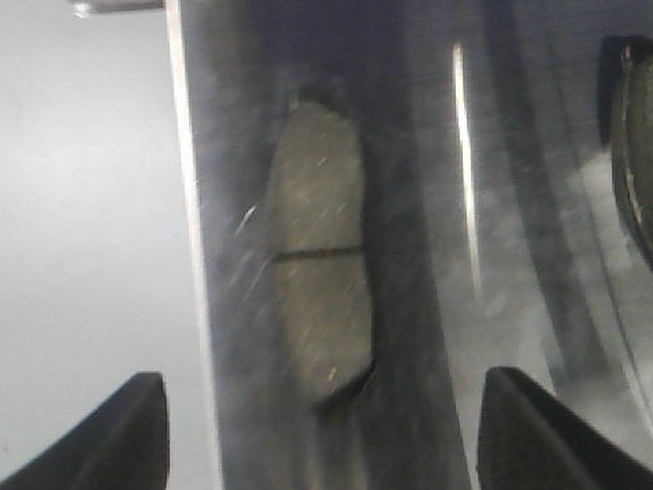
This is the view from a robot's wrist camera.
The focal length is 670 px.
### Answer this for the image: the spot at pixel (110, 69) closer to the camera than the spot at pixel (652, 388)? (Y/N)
N

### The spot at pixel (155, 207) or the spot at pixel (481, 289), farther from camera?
spot at pixel (155, 207)

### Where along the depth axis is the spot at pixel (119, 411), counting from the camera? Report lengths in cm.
9.9

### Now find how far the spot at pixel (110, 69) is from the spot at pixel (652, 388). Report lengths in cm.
98.8

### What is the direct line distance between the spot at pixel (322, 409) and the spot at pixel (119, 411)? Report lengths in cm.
13.9

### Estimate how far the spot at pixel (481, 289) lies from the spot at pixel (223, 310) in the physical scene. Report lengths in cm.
9.0

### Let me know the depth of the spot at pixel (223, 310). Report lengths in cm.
23.7

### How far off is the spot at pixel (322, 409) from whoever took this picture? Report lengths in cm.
23.1

